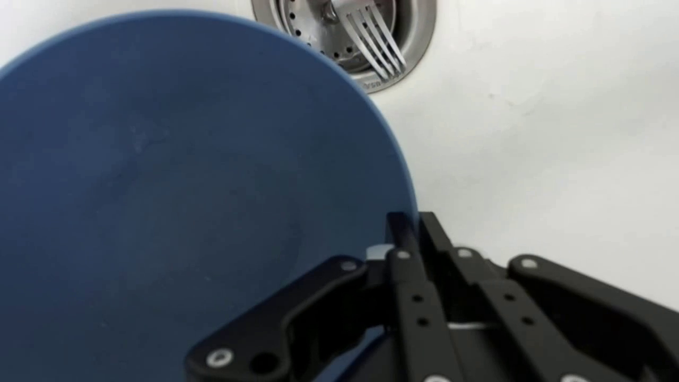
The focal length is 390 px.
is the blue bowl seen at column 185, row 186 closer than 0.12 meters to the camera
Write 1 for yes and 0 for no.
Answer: 0
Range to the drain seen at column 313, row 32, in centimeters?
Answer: ~23 centimeters
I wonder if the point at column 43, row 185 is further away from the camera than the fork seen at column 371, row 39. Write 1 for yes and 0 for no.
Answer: 0
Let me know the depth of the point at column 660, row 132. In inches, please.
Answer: ~11 inches
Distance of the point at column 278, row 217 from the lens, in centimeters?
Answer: ~21 centimeters
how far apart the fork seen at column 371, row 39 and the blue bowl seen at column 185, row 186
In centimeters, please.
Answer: ~14 centimeters
